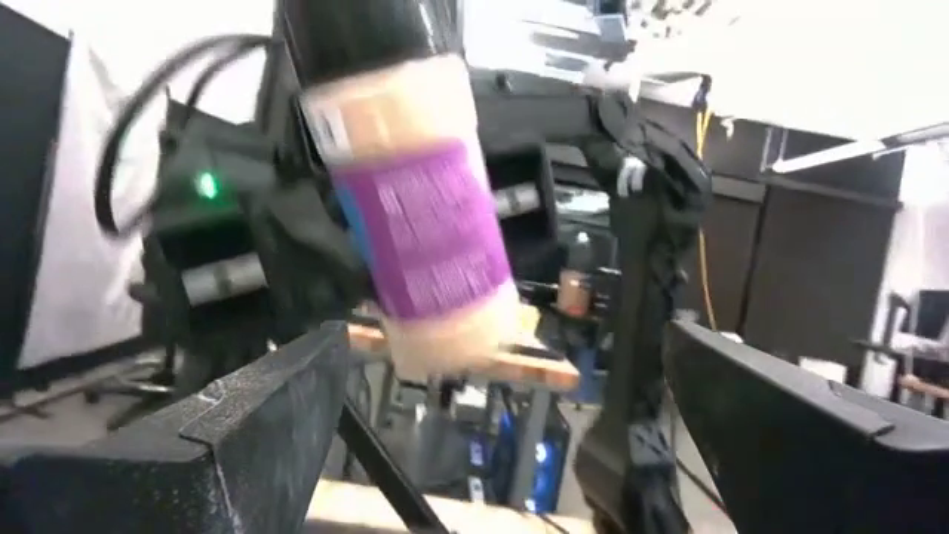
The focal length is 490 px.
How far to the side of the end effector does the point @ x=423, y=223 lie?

Something like 1.0 inches to the left.

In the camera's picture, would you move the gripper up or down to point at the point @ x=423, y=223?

Shift up, then it points at the point @ x=423, y=223.

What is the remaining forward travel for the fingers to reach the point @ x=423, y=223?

Approx. 1.8 inches.

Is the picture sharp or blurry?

Blurry, with overexposed areas

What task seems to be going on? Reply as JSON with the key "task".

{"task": "handling a bottle with a robot arm"}

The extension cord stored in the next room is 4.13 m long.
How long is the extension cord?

4.13 m

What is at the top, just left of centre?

A bottle with a black top

